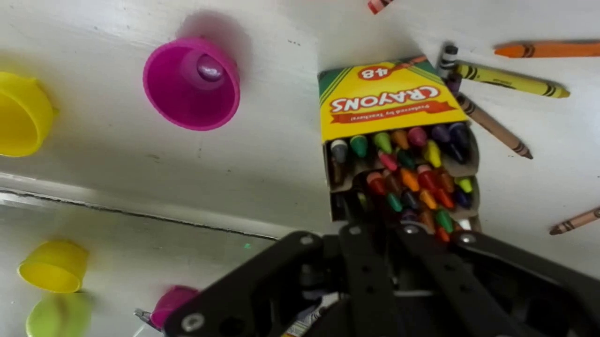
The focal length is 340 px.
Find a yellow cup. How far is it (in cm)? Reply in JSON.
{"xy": [21, 114], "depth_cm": 24.2}
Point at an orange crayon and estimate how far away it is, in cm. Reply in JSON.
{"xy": [548, 50], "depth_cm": 22.3}
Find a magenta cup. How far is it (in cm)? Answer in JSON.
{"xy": [192, 84], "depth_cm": 24.0}
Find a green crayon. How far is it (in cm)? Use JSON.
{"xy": [444, 220], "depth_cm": 17.2}
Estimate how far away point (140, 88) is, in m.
0.250
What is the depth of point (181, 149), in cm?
28.4
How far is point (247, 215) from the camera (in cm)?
33.3
